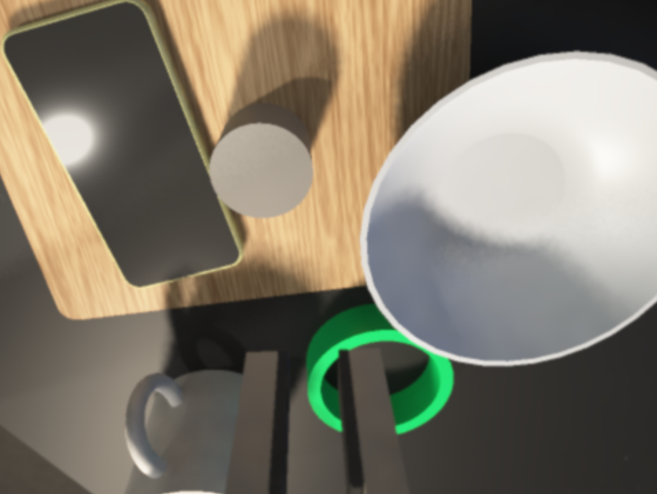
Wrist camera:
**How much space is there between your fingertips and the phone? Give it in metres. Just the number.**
0.168

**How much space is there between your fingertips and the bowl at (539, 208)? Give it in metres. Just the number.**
0.204

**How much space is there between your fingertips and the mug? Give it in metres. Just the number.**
0.204

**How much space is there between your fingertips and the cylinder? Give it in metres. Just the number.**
0.119

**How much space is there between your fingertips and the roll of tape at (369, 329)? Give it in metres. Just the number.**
0.176

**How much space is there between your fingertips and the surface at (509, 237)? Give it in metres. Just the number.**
0.199

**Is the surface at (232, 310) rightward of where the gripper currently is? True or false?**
false

